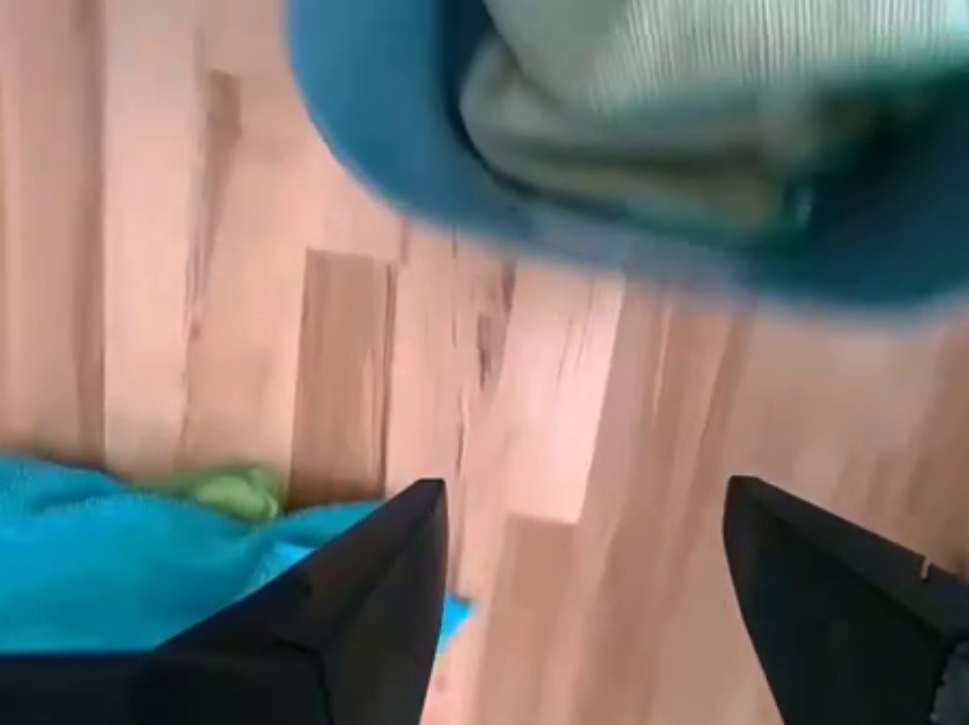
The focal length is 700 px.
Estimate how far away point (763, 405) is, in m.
0.294
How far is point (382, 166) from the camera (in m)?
0.171
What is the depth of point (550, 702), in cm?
33.6
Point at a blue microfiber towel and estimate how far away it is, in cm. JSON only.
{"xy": [82, 562], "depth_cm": 29.0}
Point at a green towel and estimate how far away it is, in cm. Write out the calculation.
Position in the image: (657, 108)
Endpoints: (464, 118), (911, 118)
Size in the image = 911 - 464 = 447 px
True size ≈ 15.2 cm
Depth = focal length · true size / size in the image = 700 · 15.2 / 447 = 23.8 cm
